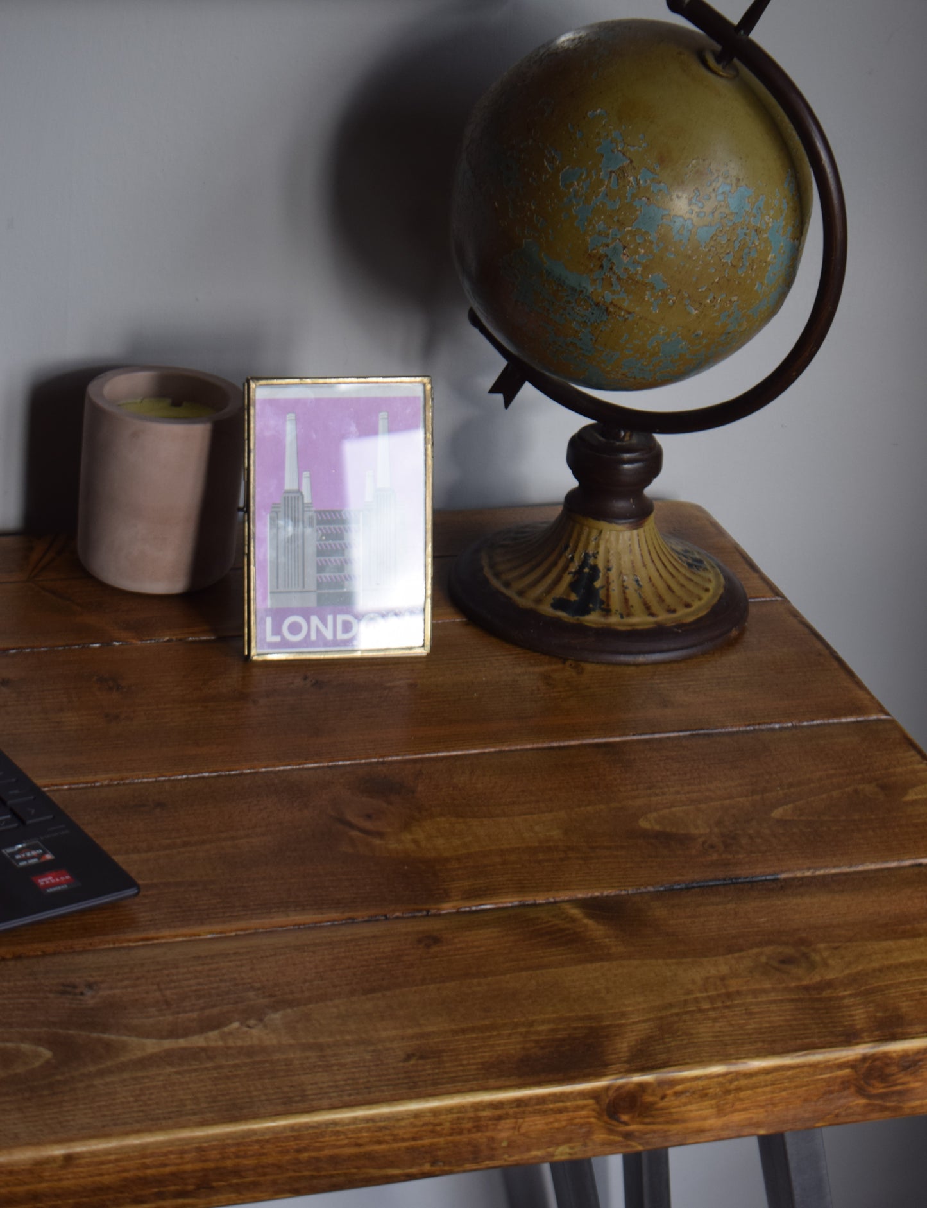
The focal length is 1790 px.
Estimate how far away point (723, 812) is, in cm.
88.3
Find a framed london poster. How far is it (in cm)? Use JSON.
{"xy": [337, 516], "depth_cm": 98.3}
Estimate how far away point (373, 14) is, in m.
1.019
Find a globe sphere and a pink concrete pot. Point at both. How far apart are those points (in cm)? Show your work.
Globe sphere: pixel (629, 205), depth ~ 87.6 cm
Pink concrete pot: pixel (160, 480), depth ~ 98.5 cm
Gap across the image ~ 27.9 cm
Depth gap = 98.5 - 87.6 = 10.9 cm
Total distance = sqrt(gap across the image**2 + depth gap**2) = sqrt(27.9**2 + 10.9**2) = 30.0 cm
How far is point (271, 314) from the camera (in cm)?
109.0
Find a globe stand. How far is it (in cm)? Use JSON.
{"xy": [602, 569], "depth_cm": 102.3}
